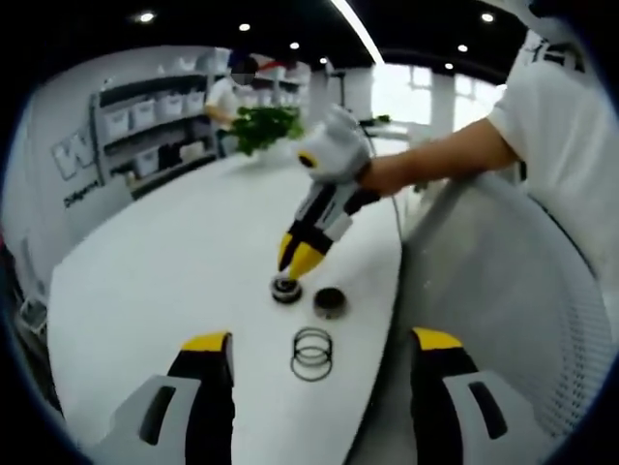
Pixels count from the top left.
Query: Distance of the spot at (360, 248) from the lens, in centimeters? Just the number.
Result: 36.1
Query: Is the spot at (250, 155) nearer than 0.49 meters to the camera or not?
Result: No
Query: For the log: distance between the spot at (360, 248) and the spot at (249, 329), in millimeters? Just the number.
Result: 229
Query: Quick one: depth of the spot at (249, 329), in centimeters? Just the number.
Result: 23.3
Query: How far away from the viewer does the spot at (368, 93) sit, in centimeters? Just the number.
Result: 396.3
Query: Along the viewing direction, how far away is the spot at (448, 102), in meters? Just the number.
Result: 3.265
